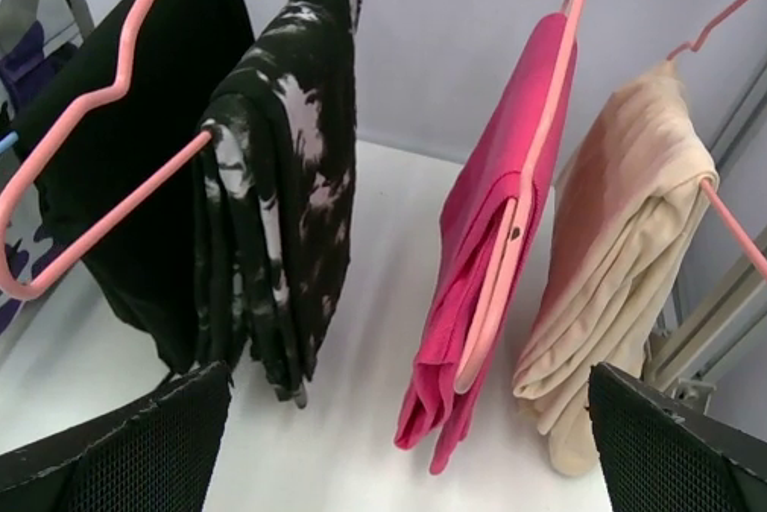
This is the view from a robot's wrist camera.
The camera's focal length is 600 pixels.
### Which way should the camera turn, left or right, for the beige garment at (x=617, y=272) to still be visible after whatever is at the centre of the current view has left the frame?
right

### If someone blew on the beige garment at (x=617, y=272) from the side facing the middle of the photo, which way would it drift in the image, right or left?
right

